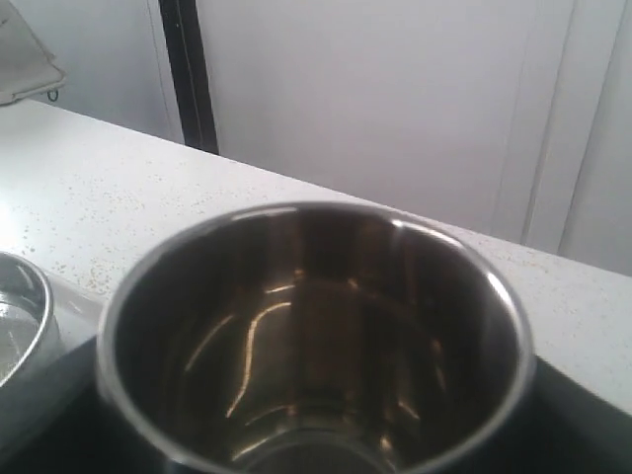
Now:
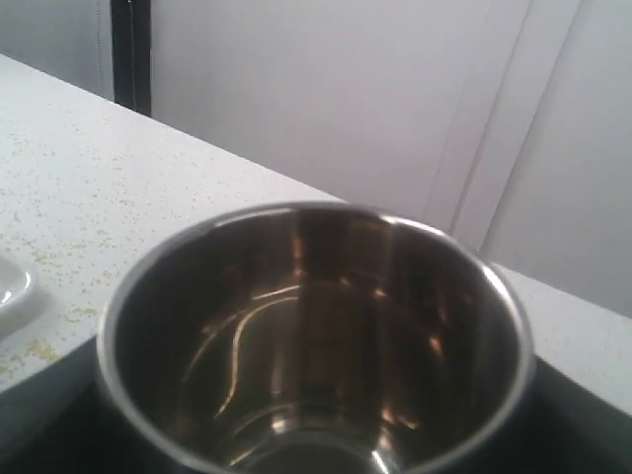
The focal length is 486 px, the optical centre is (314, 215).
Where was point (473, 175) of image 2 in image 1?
[543, 164]
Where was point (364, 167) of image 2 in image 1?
[427, 170]
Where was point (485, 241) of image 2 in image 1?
[564, 232]
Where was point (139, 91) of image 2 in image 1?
[204, 127]
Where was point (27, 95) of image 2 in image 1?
[112, 157]
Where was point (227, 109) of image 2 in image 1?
[286, 132]
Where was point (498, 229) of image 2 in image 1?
[577, 216]
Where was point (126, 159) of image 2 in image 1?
[206, 207]
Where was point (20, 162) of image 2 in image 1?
[118, 225]
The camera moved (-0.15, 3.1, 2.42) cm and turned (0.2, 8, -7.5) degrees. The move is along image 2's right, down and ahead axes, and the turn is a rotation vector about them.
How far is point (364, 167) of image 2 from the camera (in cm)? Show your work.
Match in image 1: (427, 170)
Lens distortion: small
Corrected for the turn = (427, 170) rotated by (-0.2, -8, 7.5) degrees = (362, 183)
Disparity in y = 183 - 167 = 16 px
Pixels from centre = 183 - 215 = -32 px
Depth = (focal length × move down - pixels from centre × move ahead) / disparity = (486 × 3.1 - (-32) × 2.42) / 16 = (1506.6 - (-77.44)) / 16 = 1584.04 / 16 = 99.0 cm
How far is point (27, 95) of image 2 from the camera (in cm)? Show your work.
Match in image 1: (112, 157)
Lens distortion: small
Corrected for the turn = (112, 157) rotated by (-0.2, -8, 7.5) degrees = (37, 122)
Disparity in y = 122 - 95 = 27 px
Pixels from centre = 122 - 215 = -93 px
Depth = (focal length × move down - pixels from centre × move ahead) / disparity = (486 × 3.1 - (-93) × 2.42) / 27 = (1506.6 - (-225.06)) / 27 = 1731.66 / 27 = 64.1 cm
